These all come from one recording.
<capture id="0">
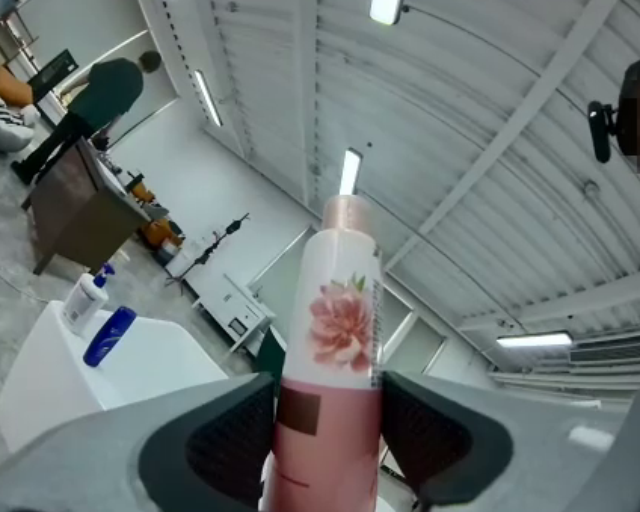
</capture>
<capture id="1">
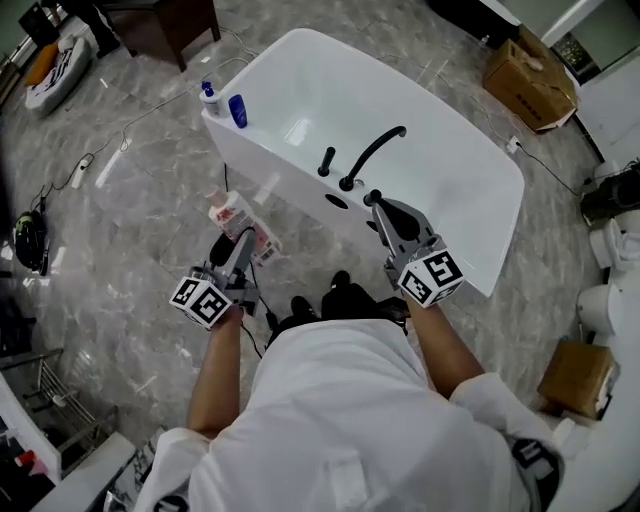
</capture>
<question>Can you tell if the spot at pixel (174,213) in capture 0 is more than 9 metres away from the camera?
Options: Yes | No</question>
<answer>No</answer>
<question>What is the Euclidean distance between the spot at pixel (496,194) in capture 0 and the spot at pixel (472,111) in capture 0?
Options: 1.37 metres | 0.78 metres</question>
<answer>0.78 metres</answer>
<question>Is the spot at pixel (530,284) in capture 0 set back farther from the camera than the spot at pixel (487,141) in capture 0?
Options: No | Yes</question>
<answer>Yes</answer>
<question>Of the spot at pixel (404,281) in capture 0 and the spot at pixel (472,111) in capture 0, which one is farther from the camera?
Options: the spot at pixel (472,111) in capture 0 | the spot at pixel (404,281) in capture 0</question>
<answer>the spot at pixel (404,281) in capture 0</answer>
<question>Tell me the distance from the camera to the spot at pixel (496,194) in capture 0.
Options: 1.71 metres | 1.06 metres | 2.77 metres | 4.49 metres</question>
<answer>1.71 metres</answer>
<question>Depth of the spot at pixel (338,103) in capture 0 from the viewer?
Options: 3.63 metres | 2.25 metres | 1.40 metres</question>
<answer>2.25 metres</answer>
